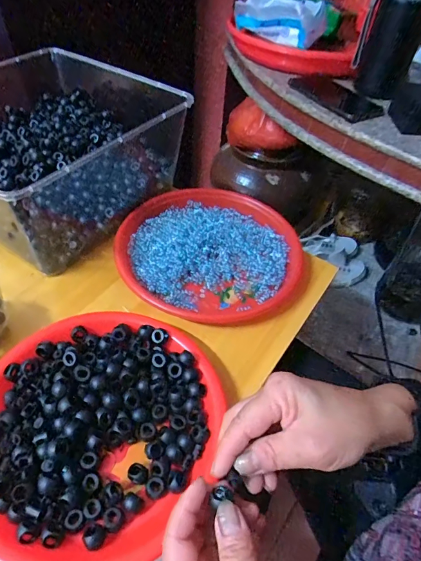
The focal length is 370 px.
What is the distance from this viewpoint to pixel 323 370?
0.817 meters

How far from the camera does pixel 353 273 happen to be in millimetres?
1105

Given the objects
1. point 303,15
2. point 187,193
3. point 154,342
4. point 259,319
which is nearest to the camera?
point 154,342

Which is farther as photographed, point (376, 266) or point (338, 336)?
point (376, 266)

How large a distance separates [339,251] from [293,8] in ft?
2.039

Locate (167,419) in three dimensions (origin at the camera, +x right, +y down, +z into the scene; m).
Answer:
(-0.042, 0.134, 0.356)

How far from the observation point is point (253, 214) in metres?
0.564

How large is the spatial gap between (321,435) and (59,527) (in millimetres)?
217

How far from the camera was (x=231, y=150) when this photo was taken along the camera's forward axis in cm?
105.2

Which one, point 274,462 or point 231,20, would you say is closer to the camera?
point 274,462

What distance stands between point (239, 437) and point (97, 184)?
38.9 centimetres

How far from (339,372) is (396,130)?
47.8 centimetres

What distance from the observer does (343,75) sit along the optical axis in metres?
0.747

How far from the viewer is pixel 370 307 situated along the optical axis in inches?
41.06

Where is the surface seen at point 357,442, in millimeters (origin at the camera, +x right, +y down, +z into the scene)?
(95, 105, 245)

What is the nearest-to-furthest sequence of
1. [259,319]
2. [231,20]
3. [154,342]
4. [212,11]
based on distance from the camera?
[154,342] → [259,319] → [231,20] → [212,11]

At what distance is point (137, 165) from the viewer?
0.549 meters

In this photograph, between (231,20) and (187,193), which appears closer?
(187,193)

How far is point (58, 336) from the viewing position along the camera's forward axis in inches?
15.36

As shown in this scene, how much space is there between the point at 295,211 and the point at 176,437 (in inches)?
38.51

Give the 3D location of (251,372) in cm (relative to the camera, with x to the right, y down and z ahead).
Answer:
(4.4, 10.0, 40.8)

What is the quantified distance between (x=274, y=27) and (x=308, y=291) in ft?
1.786

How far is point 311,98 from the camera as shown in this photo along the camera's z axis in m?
0.670
